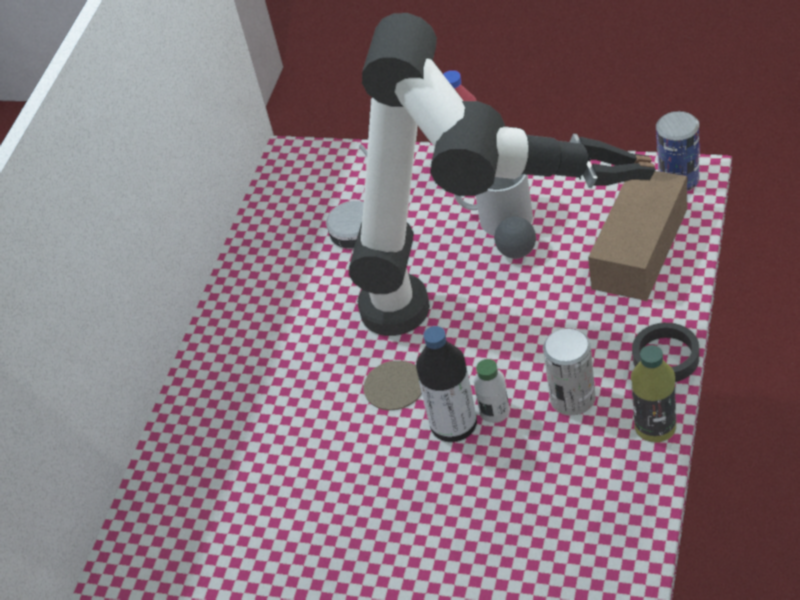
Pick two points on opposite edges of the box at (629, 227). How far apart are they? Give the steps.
Actual span ≈ 10.7 cm
Edges: (607, 218), (670, 246)
Span in pixels = √((670 - 607)² + (246 - 218)²) = 69 px
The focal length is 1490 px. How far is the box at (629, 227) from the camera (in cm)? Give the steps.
Depth = focal length · actual span / span in pixels = 1490 · 10.7 / 69 = 231.1 cm
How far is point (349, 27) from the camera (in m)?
4.251
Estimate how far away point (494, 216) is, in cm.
237.3
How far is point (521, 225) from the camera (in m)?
2.325
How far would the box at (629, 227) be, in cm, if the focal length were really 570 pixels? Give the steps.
Depth = focal length · actual span / span in pixels = 570 · 10.7 / 69 = 88.4 cm
